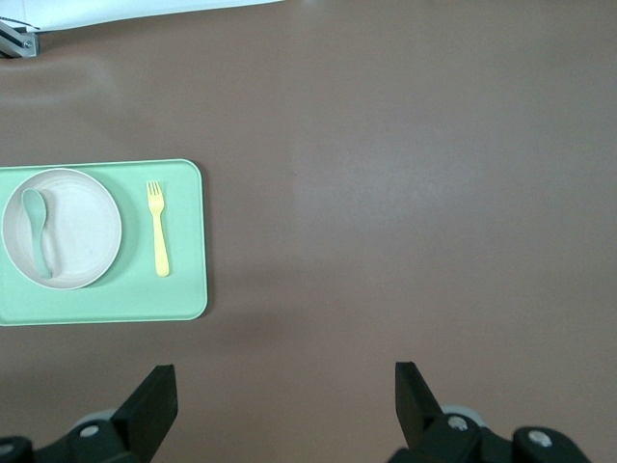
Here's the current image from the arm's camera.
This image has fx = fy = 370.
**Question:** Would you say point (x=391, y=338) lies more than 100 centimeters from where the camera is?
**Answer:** no

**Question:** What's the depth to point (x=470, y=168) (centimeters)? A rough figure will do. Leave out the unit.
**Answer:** 60

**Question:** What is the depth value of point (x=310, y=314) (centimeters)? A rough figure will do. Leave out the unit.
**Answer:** 62

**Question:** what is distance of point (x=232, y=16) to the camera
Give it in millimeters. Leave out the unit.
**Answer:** 606

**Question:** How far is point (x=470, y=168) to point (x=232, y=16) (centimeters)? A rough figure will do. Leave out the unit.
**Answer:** 46

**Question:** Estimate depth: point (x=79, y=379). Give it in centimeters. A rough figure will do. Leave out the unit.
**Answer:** 63

